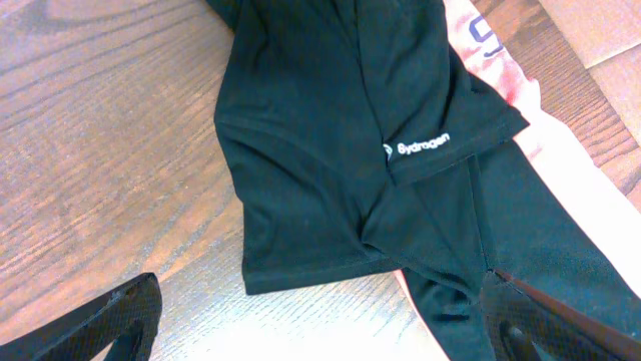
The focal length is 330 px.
Operator: left/right distance from the fingertips to the pink-red garment at <599, 209>
No need to be exact.
Robot: 29cm right
Operator: Quick one: lateral offset from the jaws to the small white logo at <406, 149>? No need to be exact.
Robot: 8cm right
